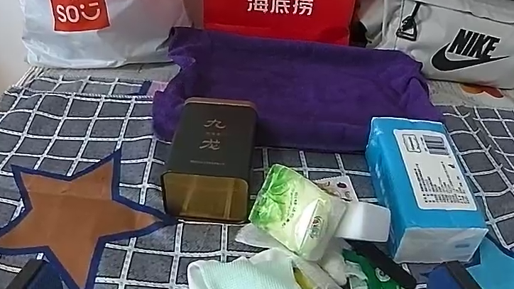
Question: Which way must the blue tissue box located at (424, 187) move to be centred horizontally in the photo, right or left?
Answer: left

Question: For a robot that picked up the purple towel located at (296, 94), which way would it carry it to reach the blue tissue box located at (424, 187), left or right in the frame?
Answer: right

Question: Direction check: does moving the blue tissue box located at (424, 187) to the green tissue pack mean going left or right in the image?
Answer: left

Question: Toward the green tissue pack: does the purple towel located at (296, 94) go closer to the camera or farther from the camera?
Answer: closer

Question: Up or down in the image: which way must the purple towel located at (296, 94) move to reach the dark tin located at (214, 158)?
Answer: down

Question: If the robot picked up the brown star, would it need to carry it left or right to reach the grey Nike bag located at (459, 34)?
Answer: right

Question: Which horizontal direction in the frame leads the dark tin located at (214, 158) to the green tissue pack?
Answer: right

